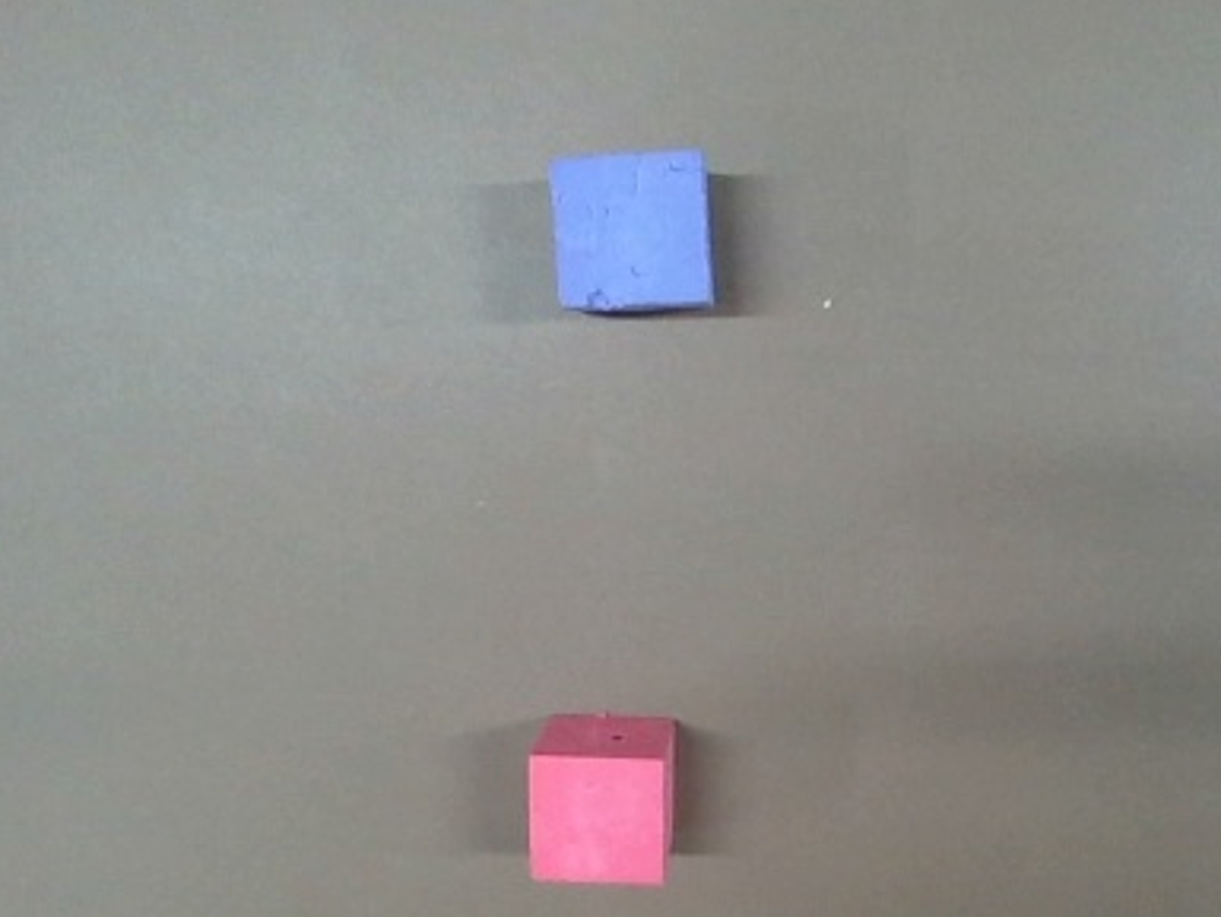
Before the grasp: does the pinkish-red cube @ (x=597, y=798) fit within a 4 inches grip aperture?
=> Yes
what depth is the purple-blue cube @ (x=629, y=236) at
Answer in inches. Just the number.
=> 19.4
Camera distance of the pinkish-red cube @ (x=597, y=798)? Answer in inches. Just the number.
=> 21.3
